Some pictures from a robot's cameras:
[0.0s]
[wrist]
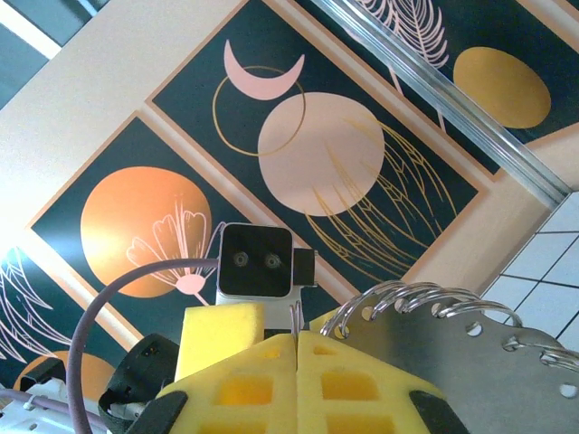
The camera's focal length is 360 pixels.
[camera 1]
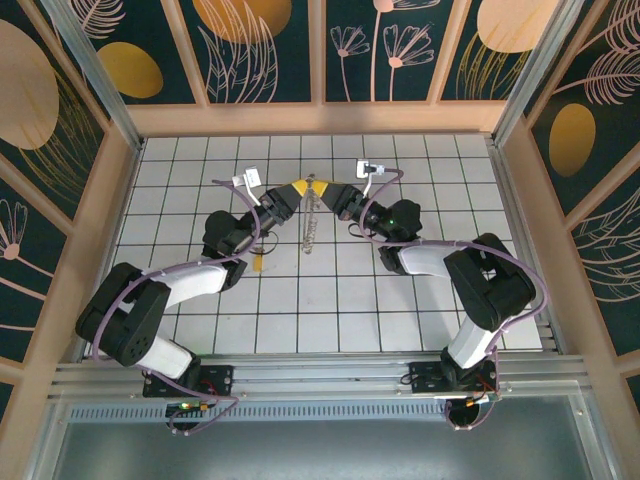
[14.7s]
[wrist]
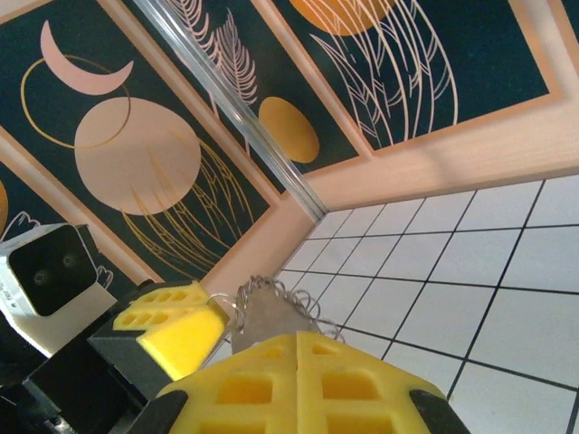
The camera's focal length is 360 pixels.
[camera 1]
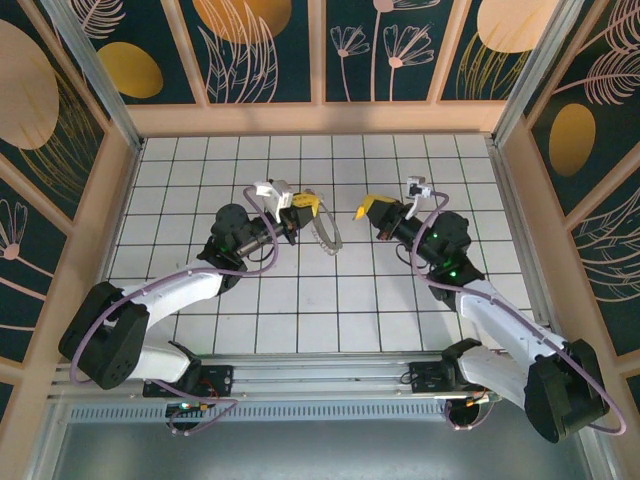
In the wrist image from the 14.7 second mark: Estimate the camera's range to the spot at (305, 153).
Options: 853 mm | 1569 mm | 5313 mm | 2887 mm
853 mm
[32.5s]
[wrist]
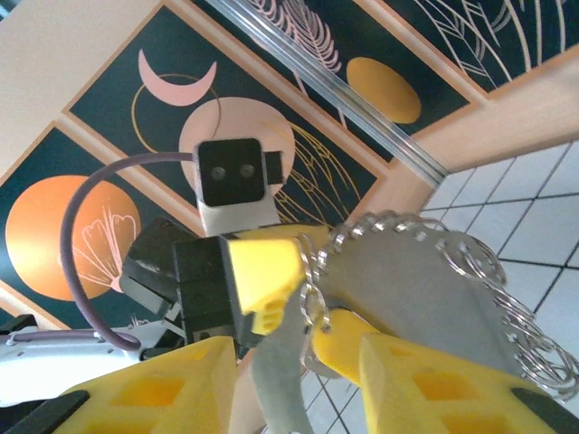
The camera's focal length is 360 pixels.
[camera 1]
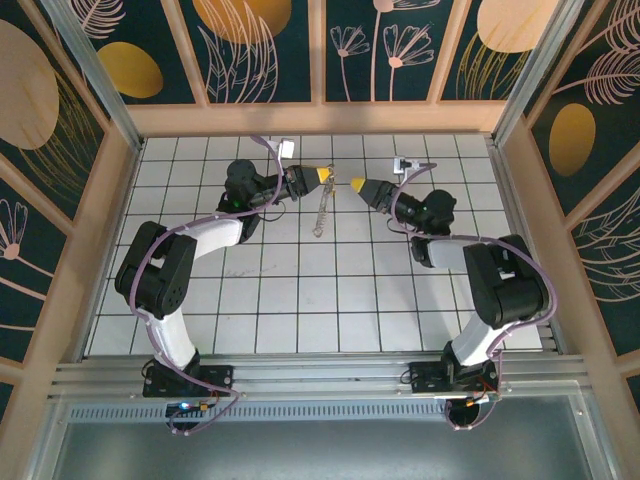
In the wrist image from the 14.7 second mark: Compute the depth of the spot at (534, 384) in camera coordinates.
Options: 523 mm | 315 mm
315 mm
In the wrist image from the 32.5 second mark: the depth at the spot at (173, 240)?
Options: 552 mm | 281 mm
281 mm
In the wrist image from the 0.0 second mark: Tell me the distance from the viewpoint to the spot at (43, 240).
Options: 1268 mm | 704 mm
704 mm
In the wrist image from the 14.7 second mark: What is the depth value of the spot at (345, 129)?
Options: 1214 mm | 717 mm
717 mm
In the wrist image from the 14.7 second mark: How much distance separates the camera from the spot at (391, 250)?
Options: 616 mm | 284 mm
616 mm
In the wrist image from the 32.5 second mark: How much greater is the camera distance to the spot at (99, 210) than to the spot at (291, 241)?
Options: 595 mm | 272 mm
595 mm
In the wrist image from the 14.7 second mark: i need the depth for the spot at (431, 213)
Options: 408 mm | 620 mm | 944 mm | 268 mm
620 mm
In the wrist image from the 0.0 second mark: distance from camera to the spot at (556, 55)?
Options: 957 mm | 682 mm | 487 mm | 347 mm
487 mm
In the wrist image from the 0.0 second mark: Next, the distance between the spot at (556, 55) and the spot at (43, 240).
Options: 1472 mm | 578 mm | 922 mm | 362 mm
922 mm
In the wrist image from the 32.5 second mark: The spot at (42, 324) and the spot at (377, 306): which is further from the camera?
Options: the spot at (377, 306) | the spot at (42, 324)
the spot at (42, 324)
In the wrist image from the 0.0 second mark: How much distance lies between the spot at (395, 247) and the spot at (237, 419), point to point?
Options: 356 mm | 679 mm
679 mm
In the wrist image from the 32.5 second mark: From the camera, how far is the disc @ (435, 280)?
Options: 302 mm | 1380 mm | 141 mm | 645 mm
141 mm
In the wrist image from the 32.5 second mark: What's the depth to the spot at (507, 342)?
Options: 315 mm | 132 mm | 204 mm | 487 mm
132 mm
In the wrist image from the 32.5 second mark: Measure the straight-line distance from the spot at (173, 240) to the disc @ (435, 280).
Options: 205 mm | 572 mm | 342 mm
205 mm
